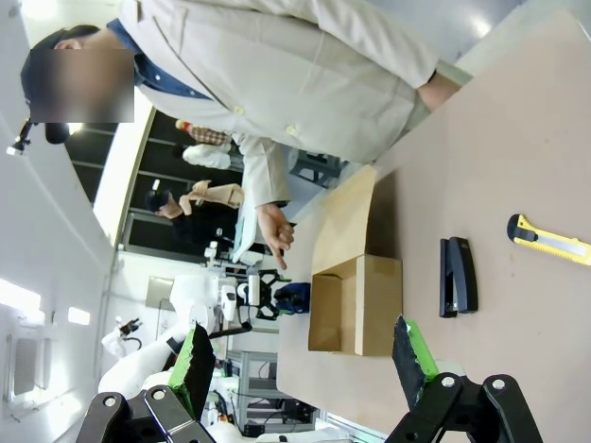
Point (104, 132) is at a depth of 551.8 cm.
The box seen at (363, 311) is at a depth of 57.5 cm.
Point (102, 308) is at a depth of 492.1 cm.
Point (135, 298) is at a depth of 537.5 cm.
Point (368, 299) is at a depth of 58.5 cm.
Point (384, 365) is at a depth of 62.2 cm.
Looking through the camera, point (358, 236) is about 64.8 cm away.
The distance from the camera to point (319, 112) is 69.8 cm.
